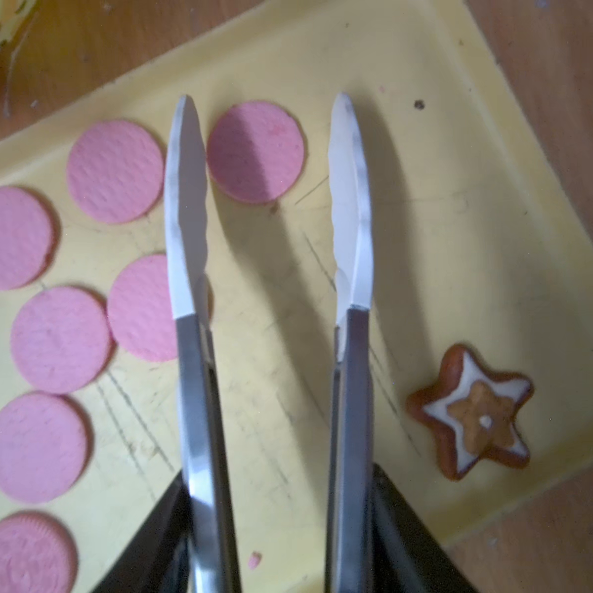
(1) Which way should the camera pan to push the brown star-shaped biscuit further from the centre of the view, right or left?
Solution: left
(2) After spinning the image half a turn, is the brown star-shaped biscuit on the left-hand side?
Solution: yes
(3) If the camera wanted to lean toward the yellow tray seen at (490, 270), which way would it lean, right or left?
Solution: right
